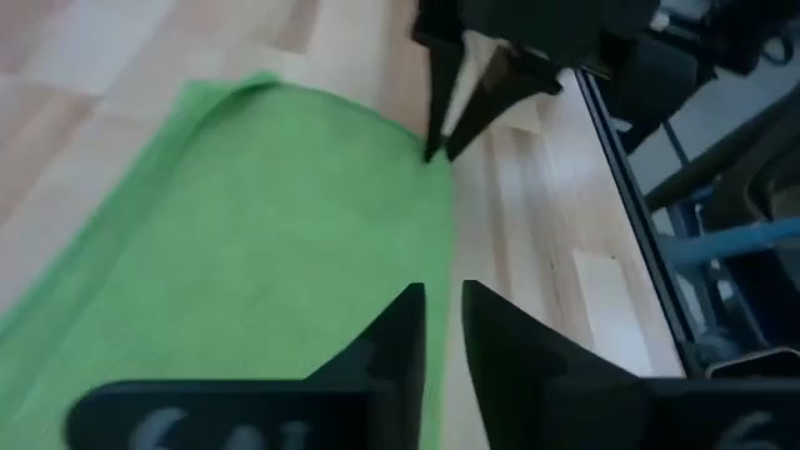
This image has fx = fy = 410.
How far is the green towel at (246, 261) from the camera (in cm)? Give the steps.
Physical size ≈ 16.7 cm
Endpoints: (55, 261), (449, 261)
Apparent size = 449 - 55 = 394 px
Distance from the camera = focal length * physical size / apparent size = 410 * 16.7 / 394 = 17.4 cm
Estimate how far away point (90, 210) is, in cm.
16.9
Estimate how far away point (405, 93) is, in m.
0.28
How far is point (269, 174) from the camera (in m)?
0.21
